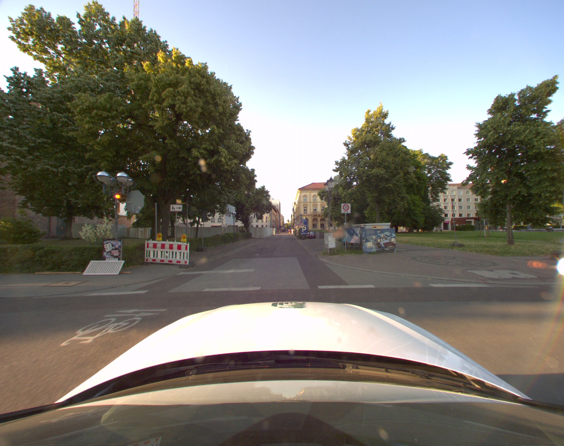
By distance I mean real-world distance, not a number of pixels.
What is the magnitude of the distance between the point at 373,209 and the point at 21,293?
29855 millimetres

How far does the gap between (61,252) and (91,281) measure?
2.75 metres

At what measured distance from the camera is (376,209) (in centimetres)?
2612

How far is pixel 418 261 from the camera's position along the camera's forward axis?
30.9ft

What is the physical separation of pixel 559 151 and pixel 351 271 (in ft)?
40.9

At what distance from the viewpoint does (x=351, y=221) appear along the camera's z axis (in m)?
47.2

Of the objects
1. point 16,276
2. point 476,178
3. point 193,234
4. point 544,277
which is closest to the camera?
point 544,277

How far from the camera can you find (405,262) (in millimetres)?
9365

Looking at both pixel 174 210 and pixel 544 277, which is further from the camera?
pixel 174 210

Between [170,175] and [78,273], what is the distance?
5.85 meters

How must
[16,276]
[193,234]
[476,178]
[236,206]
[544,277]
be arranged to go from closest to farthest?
[544,277] < [16,276] < [476,178] < [236,206] < [193,234]

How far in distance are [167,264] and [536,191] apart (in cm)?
1910

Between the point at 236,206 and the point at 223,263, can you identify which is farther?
the point at 236,206

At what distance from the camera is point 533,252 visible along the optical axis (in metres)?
10.7

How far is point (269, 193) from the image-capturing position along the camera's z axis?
130ft

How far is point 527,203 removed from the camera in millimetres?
12819

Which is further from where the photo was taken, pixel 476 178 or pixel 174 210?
pixel 476 178

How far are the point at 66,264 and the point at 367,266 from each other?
11.7 m

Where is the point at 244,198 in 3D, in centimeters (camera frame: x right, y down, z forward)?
(-665, -362, 3389)

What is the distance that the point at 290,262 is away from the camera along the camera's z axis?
391 inches

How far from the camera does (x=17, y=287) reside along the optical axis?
6.23m

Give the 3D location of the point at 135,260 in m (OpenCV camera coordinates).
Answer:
(-6.80, 1.70, 9.50)

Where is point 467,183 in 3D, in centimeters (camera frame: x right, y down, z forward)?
(1285, -265, 1493)
